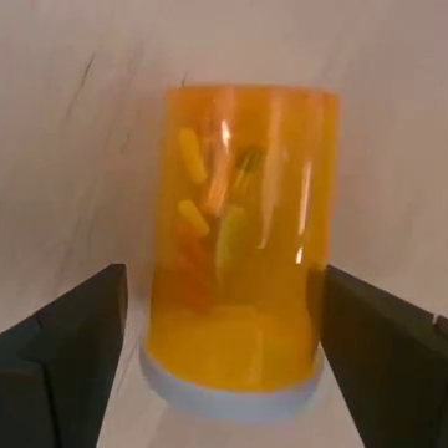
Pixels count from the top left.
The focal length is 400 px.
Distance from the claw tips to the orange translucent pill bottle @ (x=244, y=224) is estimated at 2.5 cm.
